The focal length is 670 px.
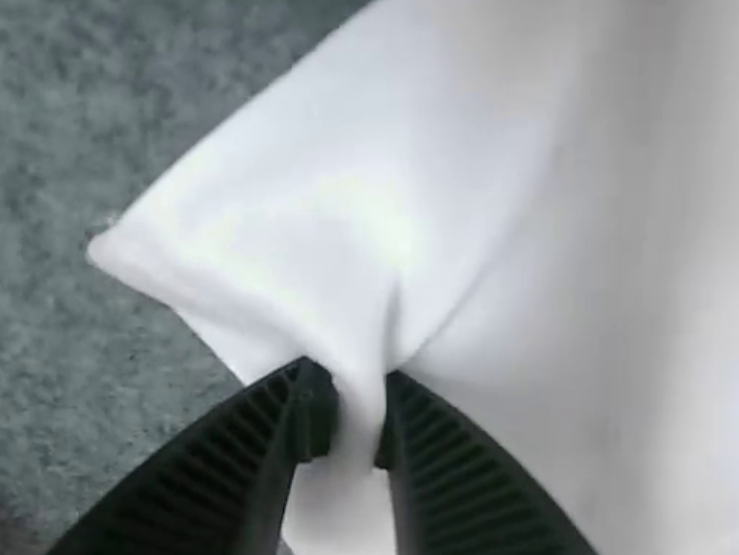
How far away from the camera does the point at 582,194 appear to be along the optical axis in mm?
97

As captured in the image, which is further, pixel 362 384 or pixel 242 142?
pixel 362 384

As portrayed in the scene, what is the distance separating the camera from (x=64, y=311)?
115 mm

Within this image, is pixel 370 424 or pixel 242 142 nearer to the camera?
pixel 242 142

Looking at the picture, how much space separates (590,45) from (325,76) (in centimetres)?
3.3

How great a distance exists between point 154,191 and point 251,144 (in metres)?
0.018

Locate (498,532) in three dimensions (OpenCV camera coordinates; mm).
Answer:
(17, 33, 88)

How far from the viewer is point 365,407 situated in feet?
0.381

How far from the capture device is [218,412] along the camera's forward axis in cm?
10.9

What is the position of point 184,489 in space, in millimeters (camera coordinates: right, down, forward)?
(-26, 29, 94)

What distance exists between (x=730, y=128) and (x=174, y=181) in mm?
76

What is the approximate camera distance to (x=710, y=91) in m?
0.084

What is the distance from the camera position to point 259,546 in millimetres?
94

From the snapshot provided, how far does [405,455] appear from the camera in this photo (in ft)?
0.336

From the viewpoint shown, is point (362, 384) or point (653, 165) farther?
point (362, 384)

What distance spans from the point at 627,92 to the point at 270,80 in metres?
0.047

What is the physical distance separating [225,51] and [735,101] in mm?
65

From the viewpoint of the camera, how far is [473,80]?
8.7 cm

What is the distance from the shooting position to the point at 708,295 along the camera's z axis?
10.5 cm

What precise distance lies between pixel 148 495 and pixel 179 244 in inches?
1.39

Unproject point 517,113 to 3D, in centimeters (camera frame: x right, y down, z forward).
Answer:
(2.0, -2.2, 8.9)
